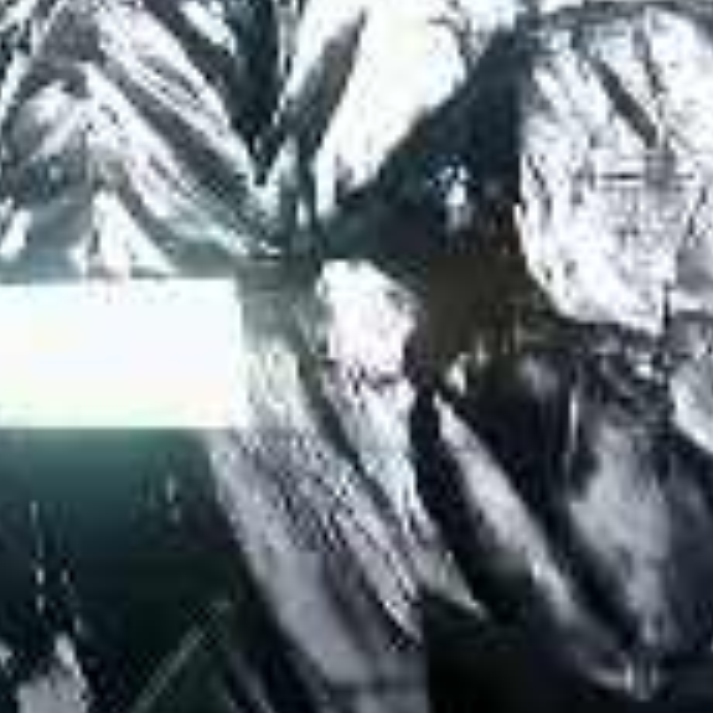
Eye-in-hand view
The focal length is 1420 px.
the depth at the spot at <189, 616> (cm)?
approximately 42.6 centimeters

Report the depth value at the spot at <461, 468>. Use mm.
approximately 407 millimeters

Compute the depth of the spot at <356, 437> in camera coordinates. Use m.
approximately 0.410 meters

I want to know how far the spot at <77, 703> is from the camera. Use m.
approximately 0.436 meters

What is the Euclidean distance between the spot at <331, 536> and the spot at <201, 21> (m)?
approximately 0.150 meters

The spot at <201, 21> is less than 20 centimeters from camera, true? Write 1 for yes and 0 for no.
0

